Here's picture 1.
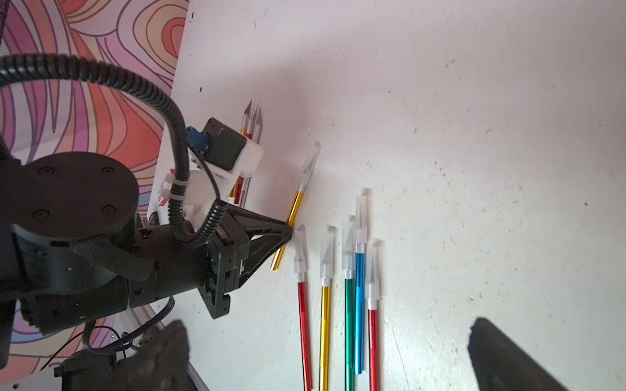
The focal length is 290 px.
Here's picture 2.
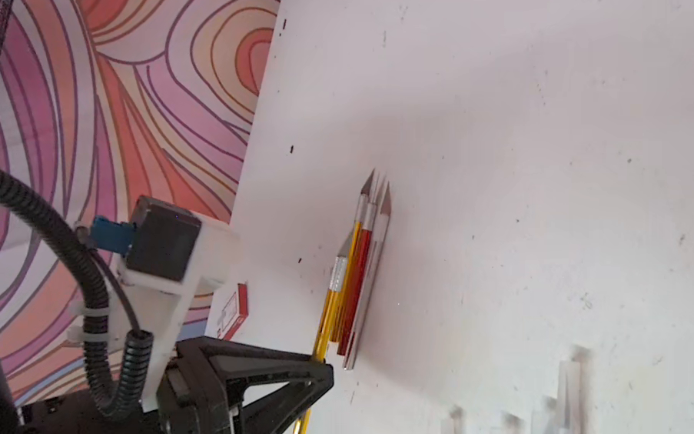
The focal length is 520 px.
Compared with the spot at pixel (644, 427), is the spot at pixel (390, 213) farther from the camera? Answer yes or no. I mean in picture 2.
Yes.
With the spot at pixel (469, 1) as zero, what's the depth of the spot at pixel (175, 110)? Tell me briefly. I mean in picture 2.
by 38.4 centimeters
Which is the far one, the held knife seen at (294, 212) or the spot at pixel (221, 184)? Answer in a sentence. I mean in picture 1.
The held knife seen at (294, 212) sits farther back.
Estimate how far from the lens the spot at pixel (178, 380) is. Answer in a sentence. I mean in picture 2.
I'd estimate 28.3 centimeters.
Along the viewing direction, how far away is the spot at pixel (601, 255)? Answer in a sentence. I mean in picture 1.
I'd estimate 16.0 centimeters.
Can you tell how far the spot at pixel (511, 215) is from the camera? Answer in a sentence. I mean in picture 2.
It's about 29.3 centimeters away.
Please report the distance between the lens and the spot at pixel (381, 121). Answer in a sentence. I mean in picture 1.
I'd estimate 27.0 centimeters.
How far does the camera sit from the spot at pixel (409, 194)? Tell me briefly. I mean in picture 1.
Around 24.6 centimeters.
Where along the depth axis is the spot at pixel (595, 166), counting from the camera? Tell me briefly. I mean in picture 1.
Roughly 16.3 centimeters.
